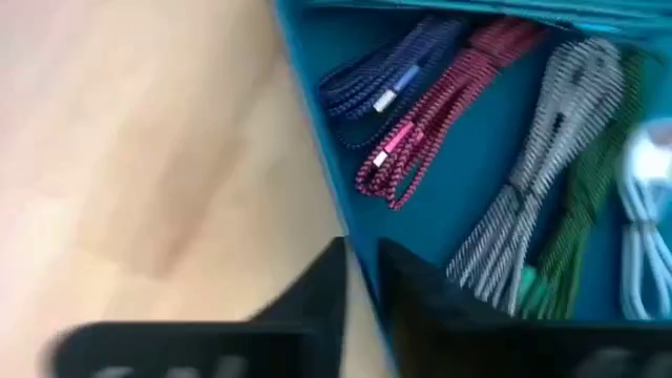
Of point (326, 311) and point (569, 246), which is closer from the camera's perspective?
point (326, 311)

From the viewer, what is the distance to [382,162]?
0.136 metres

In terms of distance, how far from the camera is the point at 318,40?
13.8cm

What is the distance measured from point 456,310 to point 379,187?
79mm

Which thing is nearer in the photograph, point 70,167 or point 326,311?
point 326,311

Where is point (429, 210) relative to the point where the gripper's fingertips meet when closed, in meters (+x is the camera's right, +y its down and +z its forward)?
(0.032, -0.010, 0.040)

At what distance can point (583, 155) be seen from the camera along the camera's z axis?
0.501 ft

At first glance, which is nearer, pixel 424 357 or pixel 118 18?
pixel 424 357

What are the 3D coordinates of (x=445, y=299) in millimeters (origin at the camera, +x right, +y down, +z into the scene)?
(22, 21, 67)

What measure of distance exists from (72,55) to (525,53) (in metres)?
0.193

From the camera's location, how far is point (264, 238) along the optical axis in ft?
0.514

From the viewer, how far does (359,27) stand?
0.457 feet

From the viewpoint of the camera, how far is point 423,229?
0.150 meters

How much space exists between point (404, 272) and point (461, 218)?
0.083 meters

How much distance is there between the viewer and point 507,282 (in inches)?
5.90

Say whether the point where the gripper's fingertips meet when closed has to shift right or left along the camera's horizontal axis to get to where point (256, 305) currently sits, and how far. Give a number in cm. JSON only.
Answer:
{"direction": "left", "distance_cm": 4.6}

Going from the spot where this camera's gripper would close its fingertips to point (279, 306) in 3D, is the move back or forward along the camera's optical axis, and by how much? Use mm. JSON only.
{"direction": "back", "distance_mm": 45}

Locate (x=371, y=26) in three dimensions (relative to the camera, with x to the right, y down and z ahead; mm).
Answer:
(16, -68, 140)

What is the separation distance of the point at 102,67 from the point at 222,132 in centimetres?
5.6

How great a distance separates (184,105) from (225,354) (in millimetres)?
137

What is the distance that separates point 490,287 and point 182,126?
15.3 centimetres

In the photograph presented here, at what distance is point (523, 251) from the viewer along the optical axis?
0.487 feet

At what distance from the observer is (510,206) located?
15.2 cm

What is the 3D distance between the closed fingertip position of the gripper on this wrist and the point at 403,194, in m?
0.044

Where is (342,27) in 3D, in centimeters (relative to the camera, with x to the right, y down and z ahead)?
(0.4, -6.7, 13.9)
